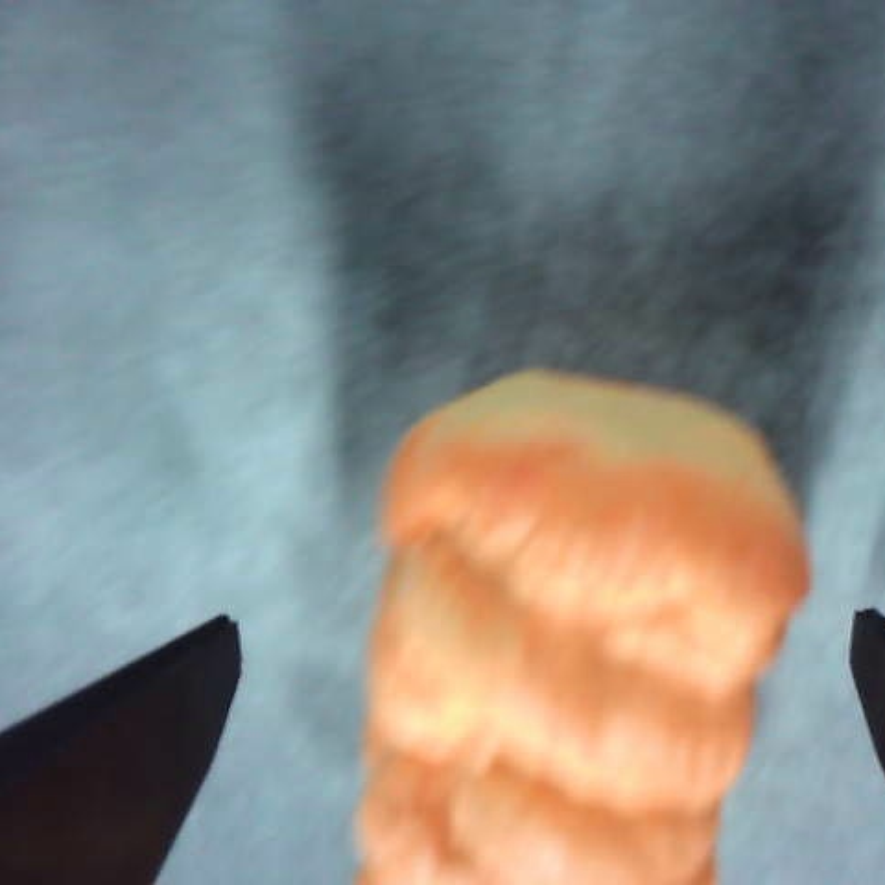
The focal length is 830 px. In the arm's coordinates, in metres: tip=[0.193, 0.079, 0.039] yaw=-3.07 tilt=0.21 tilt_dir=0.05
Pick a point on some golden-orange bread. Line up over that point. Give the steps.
Golden-orange bread: pixel (585, 629)
Where the gripper would land: (550, 639)
Gap right in the image ≈ 0.007 m
Gap up in the image ≈ 0.014 m
Image right, in the arm's axes = (cos(yaw), sin(yaw)) = (cos(-3.07), sin(-3.07)) = (-0.997, -0.072)
Image up, in the arm's axes = (-sin(yaw), cos(yaw)) = (0.072, -0.997)
Move = gap right × image right + gap up × image up = 0.007 × (-0.997, -0.072) + 0.014 × (0.072, -0.997) = (-0.006, -0.014) m
New position = tip + move = (0.193, 0.079) + (-0.006, -0.014) = (0.187, 0.065) m
Length of the move = √((-0.006)² + (-0.014)²) = 0.015 m
Lined up before moving (within 0.02 m)? 0.015 < 0.02, so yes
